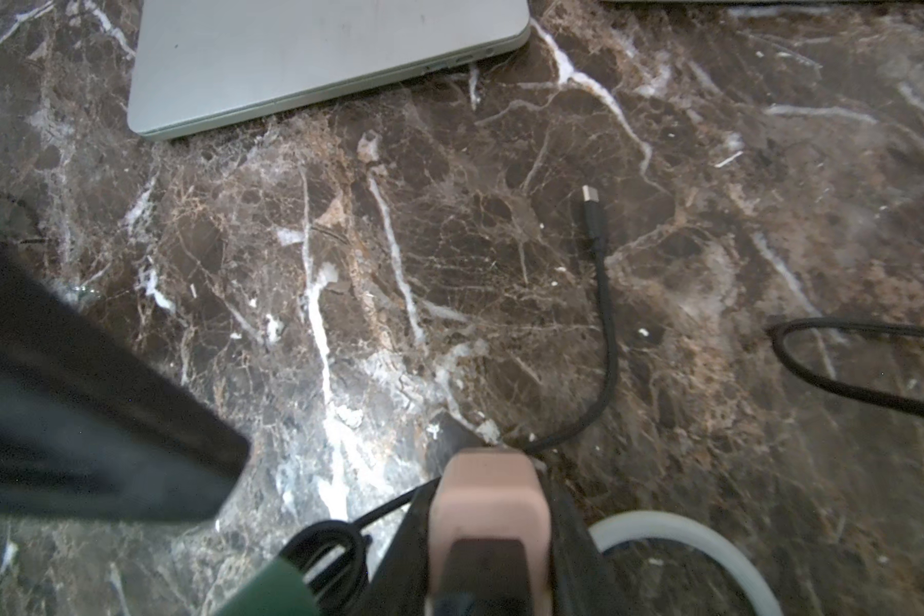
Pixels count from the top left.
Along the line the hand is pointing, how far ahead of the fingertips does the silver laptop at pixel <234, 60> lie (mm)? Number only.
149

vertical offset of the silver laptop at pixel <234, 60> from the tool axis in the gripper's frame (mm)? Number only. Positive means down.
-114

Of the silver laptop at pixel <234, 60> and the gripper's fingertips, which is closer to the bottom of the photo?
the gripper's fingertips

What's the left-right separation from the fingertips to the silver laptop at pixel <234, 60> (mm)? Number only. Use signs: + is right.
-135

